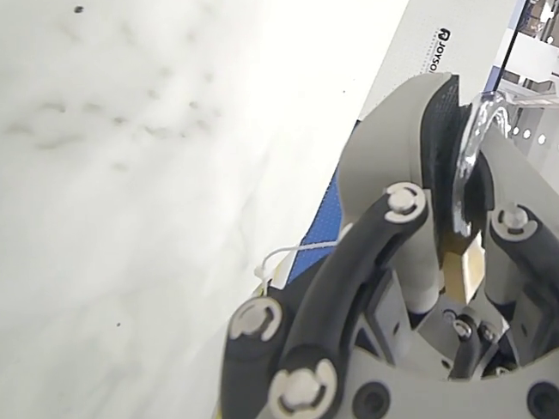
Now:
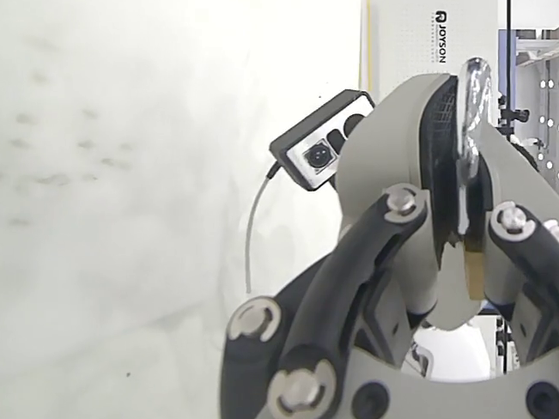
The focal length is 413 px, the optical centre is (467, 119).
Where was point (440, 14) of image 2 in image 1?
[444, 32]
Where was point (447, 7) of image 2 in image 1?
[453, 28]
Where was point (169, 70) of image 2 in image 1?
[274, 53]
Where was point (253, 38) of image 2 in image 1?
[333, 33]
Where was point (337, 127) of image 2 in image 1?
hidden
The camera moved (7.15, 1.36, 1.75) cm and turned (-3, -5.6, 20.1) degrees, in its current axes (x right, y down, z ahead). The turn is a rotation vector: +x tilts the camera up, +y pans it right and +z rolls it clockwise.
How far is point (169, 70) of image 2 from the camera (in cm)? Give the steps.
Same point in image 1: (274, 53)
Lens distortion: too large to triangulate
Depth ≈ 22.6 cm
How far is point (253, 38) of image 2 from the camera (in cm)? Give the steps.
Same point in image 1: (333, 33)
Lens distortion: small
Without the rotation = (333, 33) rotated by (3, 5.6, -20.1) degrees = (350, 57)
Parallax in x = 350 - 253 = 97 px
Pixels from centre = 350 - 467 = -117 px
Depth = (focal length × move right - pixels from centre × move ahead) / parallax = (413 × 7.15 - (-117) × 1.75) / 97 = (2952.95 - (-204.75)) / 97 = 3157.7 / 97 = 32.6 cm
